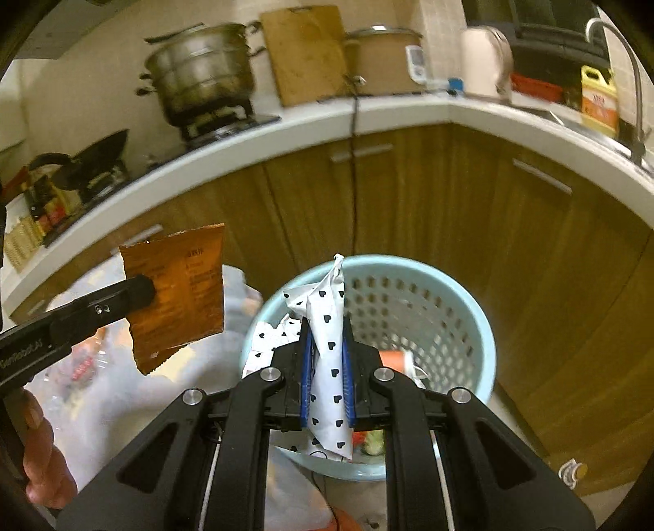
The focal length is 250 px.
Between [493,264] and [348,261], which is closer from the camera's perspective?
[348,261]

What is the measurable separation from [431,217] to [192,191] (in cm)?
59.3

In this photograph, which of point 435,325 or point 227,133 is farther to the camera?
point 227,133

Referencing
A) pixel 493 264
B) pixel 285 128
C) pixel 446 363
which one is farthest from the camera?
pixel 493 264

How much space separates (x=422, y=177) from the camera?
56.1 cm

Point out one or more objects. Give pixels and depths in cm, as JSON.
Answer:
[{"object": "white counter", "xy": [286, 135], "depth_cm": 39.6}, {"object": "basket", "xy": [458, 302], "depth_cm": 26.3}, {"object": "orange cup", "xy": [393, 360], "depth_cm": 33.9}]

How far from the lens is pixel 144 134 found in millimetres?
675

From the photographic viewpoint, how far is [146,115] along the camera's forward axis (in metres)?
0.636

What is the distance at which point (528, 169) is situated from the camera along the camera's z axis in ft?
1.089

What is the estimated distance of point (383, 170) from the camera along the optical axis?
1.700 feet

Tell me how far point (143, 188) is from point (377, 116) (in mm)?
460

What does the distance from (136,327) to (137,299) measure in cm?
2.0

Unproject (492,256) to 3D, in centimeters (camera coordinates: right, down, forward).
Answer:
(41.4, -2.4, 53.1)

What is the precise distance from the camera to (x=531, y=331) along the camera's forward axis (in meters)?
0.442

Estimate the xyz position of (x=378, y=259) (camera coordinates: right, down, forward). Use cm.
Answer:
(6.9, -0.8, 33.1)

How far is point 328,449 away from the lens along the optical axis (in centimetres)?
8.6

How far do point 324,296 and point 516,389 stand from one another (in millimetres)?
789

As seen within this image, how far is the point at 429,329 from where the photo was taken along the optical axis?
1.094 ft
